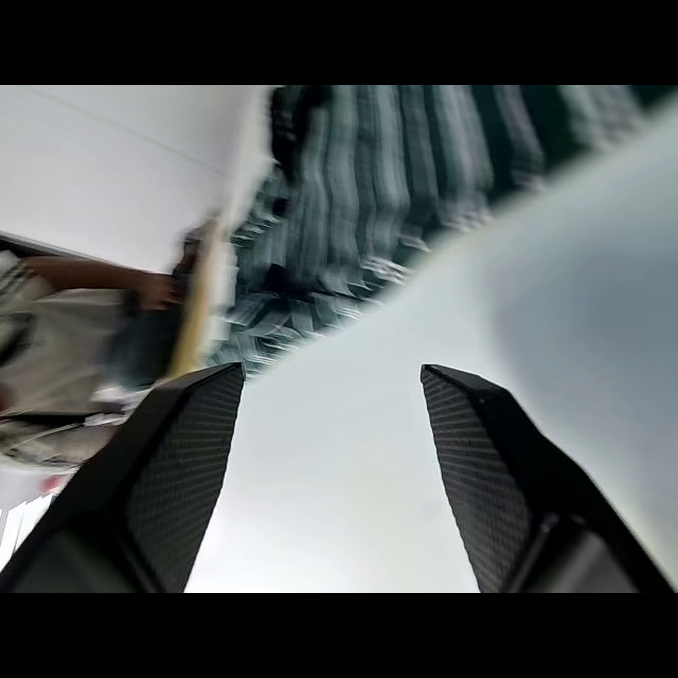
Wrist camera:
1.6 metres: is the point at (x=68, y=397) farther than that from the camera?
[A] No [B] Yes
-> A
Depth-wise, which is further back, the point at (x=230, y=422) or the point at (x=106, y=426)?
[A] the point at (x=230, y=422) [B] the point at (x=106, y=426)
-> B
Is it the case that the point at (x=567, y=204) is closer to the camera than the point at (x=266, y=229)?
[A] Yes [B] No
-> A
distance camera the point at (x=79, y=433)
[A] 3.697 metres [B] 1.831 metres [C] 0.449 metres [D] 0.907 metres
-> D
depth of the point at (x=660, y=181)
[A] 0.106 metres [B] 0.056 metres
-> A
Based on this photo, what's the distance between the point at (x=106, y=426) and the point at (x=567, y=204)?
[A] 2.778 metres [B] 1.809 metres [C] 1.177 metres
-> C
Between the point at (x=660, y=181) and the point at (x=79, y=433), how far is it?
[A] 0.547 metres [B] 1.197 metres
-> B
